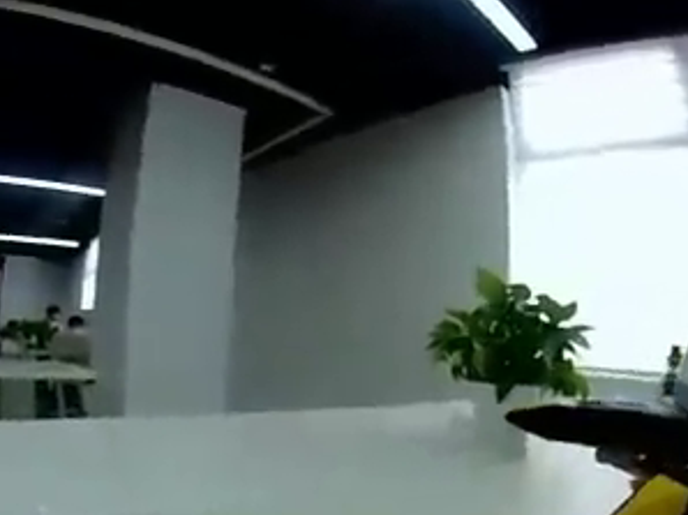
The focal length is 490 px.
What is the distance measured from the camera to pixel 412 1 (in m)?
2.46

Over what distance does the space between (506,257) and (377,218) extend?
0.97m

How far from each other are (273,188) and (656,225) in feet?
9.68

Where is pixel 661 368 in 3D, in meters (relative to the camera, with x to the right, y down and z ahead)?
(1.563, 0.437, 1.982)

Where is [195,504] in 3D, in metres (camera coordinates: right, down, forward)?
(-0.157, 0.259, 0.454)

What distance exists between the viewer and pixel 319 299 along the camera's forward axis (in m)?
3.49

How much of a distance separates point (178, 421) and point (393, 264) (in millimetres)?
2293

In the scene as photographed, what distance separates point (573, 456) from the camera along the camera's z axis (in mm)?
835

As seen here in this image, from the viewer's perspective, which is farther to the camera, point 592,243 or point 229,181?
point 229,181

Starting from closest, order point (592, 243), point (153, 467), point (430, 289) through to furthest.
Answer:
point (153, 467) → point (592, 243) → point (430, 289)

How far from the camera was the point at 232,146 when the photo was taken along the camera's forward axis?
3275 millimetres

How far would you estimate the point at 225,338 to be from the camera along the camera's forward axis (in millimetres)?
3091

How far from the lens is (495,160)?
2768 mm

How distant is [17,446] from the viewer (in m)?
0.58

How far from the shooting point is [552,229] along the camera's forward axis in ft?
8.29

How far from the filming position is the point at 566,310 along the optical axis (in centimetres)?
98.2

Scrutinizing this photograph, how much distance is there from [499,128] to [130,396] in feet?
8.83

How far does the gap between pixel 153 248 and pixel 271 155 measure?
5.694 ft

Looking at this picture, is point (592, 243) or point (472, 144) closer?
point (592, 243)

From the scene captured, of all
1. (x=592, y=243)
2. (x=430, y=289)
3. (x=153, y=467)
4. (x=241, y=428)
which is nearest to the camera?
(x=153, y=467)

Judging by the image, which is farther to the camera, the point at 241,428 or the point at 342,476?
the point at 241,428

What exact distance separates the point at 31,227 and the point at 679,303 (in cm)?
544.4

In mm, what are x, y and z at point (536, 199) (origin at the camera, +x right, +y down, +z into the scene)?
(1087, -363, 2623)
